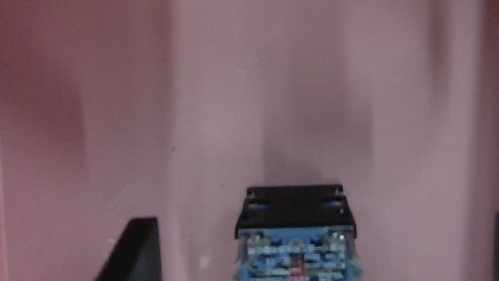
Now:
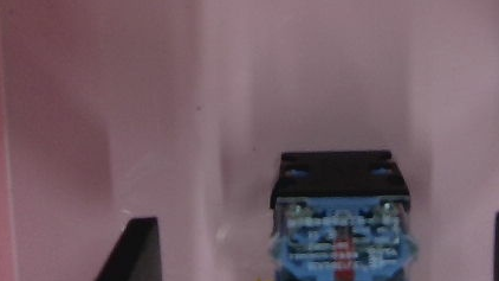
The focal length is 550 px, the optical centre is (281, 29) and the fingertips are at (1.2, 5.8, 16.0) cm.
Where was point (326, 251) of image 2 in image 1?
[282, 275]
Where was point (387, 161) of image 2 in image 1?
[338, 194]
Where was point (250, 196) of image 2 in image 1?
[218, 228]
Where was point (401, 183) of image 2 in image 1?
[348, 214]
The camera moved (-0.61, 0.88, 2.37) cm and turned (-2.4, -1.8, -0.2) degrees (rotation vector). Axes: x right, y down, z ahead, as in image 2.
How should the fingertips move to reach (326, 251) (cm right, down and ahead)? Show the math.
Same point in image 1: (282, 275)
Lens distortion: small
With the camera's turn undone = (282, 275) rotated by (2.4, 1.8, 0.2) degrees = (298, 248)
Shift in x = 298 - 326 = -28 px
Pixels from centre = 298 - 281 = 17 px
Depth = (focal length * move right - pixels from centre * move ahead) / shift = (550 * (-0.61) - 17 * 2.37) / (-28) = (-335.5 - 40.29) / (-28) = -375.79 / (-28) = 13.4 cm
Right of the camera = (x - centre x) * depth / focal length = (326 - 281) * 13.4 / 550 = 1.1 cm
Down from the camera = (y - centre y) * depth / focal length = (251 - 29) * 13.4 / 550 = 5.4 cm
Offset = (right, down, depth) - fingertips = (1.1, 5.4, 13.4) - (1.2, 5.8, 16.0) = (-0.1, -0.4, -2.6) cm
Between the fingers? maybe
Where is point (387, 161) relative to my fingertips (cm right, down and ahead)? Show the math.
Same point in image 1: (338, 194)
Lens distortion: small
With the camera's turn undone = (338, 194) rotated by (2.4, 1.8, 0.2) degrees = (354, 170)
Shift in x = 354 - 387 = -33 px
Pixels from centre = 354 - 281 = 73 px
Depth = (focal length * move right - pixels from centre * move ahead) / shift = (550 * (-0.61) - 73 * 2.37) / (-33) = (-335.5 - 173.01) / (-33) = -508.51 / (-33) = 15.4 cm
Right of the camera = (x - centre x) * depth / focal length = (387 - 281) * 15.4 / 550 = 3.0 cm
Down from the camera = (y - centre y) * depth / focal length = (161 - 29) * 15.4 / 550 = 3.7 cm
Offset = (right, down, depth) - fingertips = (3.0, 3.7, 15.4) - (1.2, 5.8, 16.0) = (1.8, -2.1, -0.6) cm
Between the fingers? no
